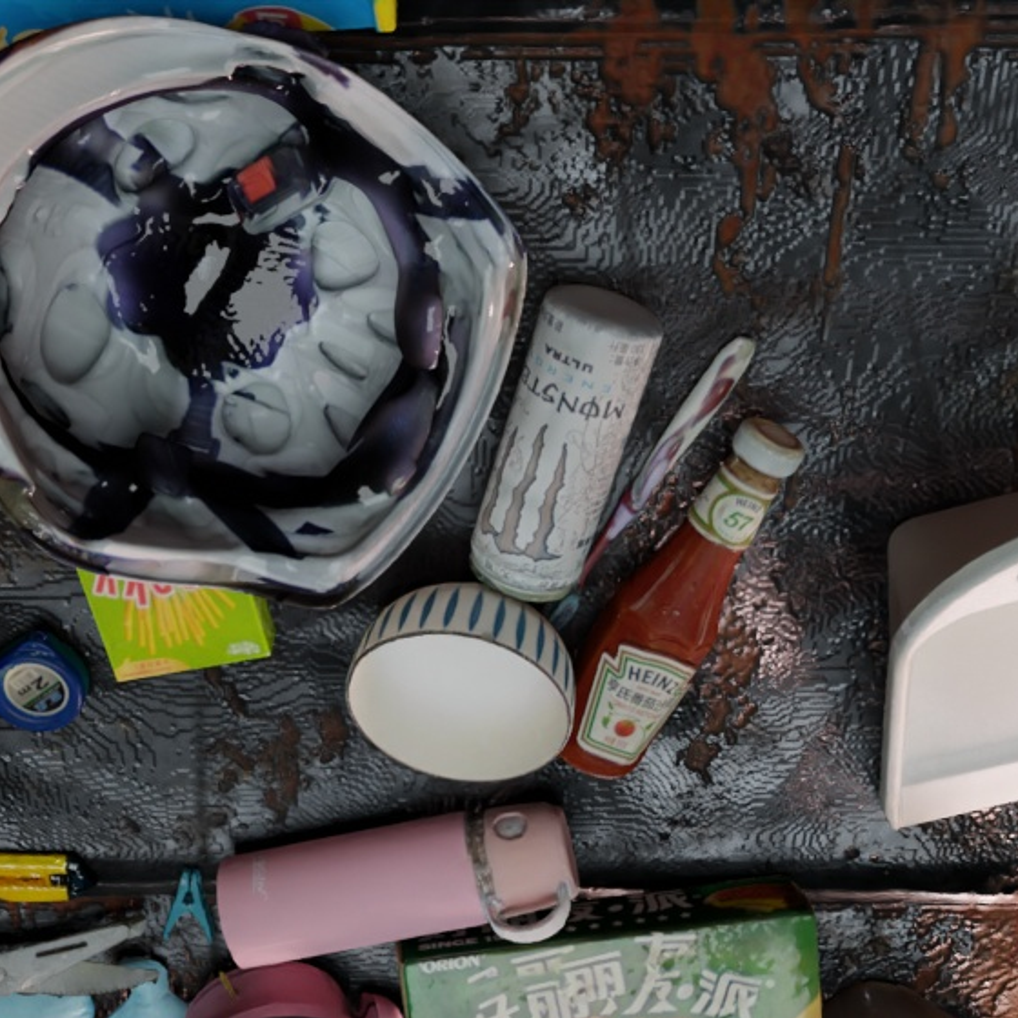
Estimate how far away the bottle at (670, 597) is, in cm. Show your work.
Opposite edges: (779, 425), (576, 768)
Physical size across the line of sight ≈ 20.3 cm
Size in pixels = √((779 - 576)² + (768 - 425)²) = 399 px
Focal length ≈ 1670 px
Depth = focal length × physical size / size in pixels = 1670 × 20.3 / 399 = 85.0 cm
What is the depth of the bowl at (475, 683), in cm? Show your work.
Opposite edges: (346, 681), (574, 681)
Physical size across the line of sight ≈ 11.7 cm
Size in pixels = 574 - 346 = 228 px
Depth = focal length × physical size / size in pixels = 1670 × 11.7 / 228 = 85.7 cm
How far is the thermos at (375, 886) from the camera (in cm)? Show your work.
Opposite edges: (218, 913), (577, 867)
Physical size across the line of sight ≈ 20.4 cm
Size in pixels = √((577 - 218)² + (913 - 867)²) = 362 px
Depth = focal length × physical size / size in pixels = 1670 × 20.4 / 362 = 94.1 cm
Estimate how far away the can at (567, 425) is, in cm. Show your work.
Opposite edges: (613, 291), (511, 597)
Physical size across the line of sight ≈ 15.5 cm
Size in pixels = √((613 - 511)² + (597 - 291)²) = 323 px
Depth = focal length × physical size / size in pixels = 1670 × 15.5 / 323 = 80.1 cm
